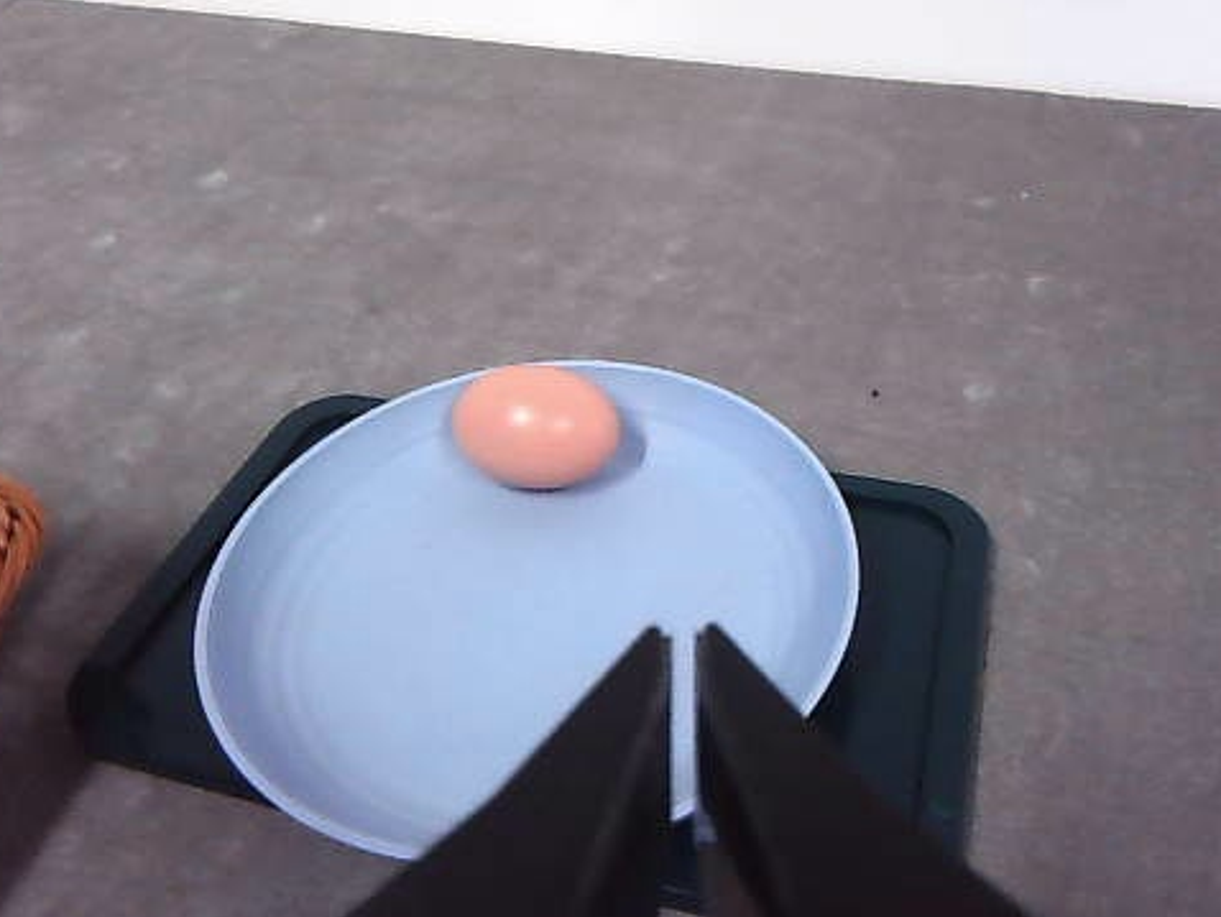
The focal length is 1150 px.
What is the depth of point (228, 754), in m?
0.306
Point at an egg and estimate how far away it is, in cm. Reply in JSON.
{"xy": [535, 425], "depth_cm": 38.7}
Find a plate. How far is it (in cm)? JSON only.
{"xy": [409, 616], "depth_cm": 37.0}
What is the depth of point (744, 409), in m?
0.407
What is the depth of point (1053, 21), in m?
0.649
